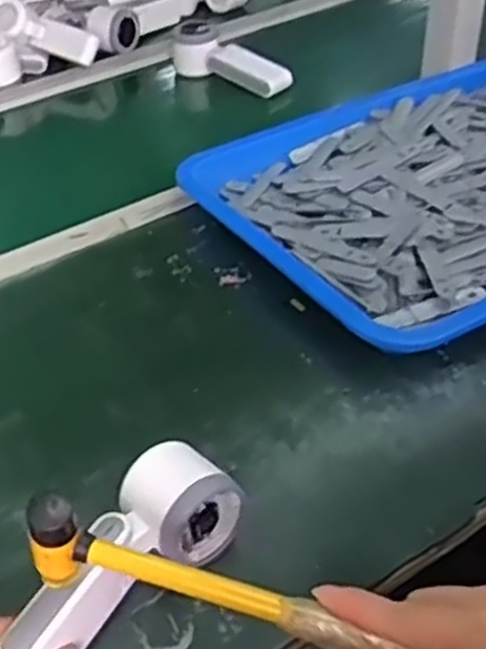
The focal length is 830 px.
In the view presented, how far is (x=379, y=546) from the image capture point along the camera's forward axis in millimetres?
502

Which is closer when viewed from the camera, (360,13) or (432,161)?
(432,161)

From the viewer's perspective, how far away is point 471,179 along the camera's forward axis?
2.522 feet

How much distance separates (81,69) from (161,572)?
33.52 inches

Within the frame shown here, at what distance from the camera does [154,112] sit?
1.14 meters

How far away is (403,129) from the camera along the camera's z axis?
2.755ft

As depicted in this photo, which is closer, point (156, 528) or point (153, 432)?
point (156, 528)

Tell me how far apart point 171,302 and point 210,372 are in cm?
9.8

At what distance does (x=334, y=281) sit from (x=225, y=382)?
11.9 cm

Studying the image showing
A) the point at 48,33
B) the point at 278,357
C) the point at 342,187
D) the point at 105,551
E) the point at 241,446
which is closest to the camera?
the point at 105,551

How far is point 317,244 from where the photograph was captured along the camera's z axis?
2.311 feet

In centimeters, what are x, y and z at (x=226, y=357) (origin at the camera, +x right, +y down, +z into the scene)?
(-1.5, 2.6, 64.4)

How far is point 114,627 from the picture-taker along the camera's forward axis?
1.494ft

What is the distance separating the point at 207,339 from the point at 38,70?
0.62m

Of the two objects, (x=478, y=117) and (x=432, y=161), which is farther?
(x=478, y=117)

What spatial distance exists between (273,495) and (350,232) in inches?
10.53

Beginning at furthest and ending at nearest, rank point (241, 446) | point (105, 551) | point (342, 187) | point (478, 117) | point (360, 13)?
point (360, 13) → point (478, 117) → point (342, 187) → point (241, 446) → point (105, 551)

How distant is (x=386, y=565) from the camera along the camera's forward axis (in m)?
0.50

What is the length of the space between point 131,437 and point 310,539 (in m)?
0.14

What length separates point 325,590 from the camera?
0.39 metres

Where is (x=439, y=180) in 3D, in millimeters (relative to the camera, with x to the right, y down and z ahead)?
(170, -127, 767)

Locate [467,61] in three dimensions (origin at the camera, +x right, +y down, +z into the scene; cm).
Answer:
(24.6, -29.4, 98.2)

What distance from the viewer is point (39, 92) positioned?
1077 millimetres
